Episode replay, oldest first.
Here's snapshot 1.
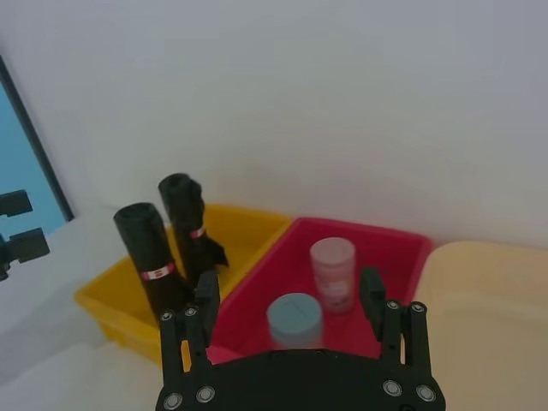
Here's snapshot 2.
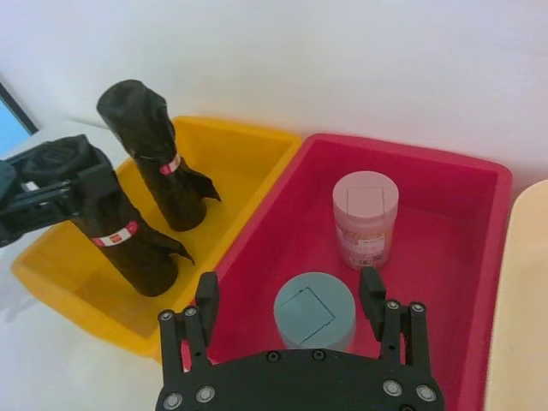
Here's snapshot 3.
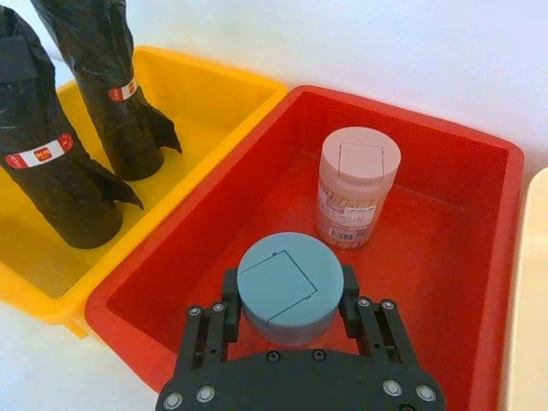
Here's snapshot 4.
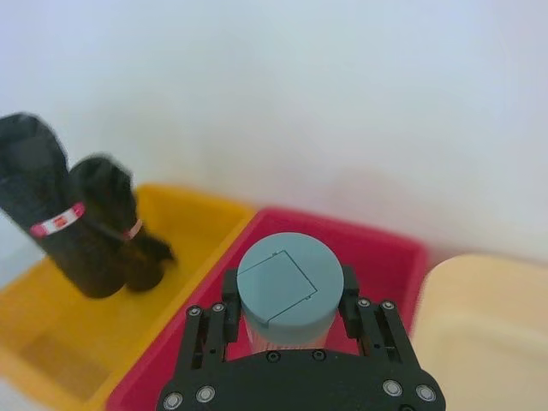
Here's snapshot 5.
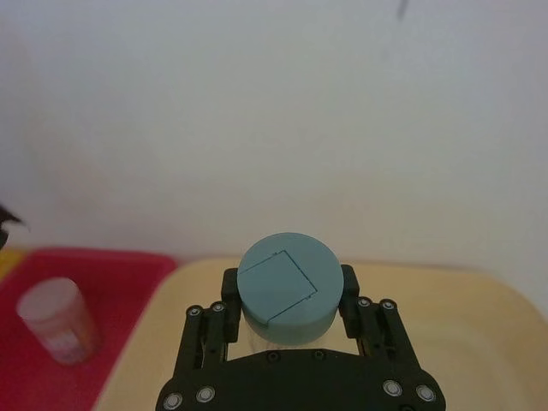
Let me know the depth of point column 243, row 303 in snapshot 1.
36.8 cm, roughly.

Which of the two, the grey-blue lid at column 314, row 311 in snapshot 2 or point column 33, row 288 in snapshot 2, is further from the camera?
It would be point column 33, row 288 in snapshot 2.

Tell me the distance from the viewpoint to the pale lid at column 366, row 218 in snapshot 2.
About 24.6 cm.

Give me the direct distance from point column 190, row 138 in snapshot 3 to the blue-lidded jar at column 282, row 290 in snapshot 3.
About 24.4 cm, straight-line.

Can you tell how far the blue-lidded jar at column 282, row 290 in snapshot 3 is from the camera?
About 15.1 cm from the camera.

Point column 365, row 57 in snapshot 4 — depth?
The camera is 26.1 cm from point column 365, row 57 in snapshot 4.

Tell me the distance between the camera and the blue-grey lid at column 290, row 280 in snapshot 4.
That's 15.9 cm.

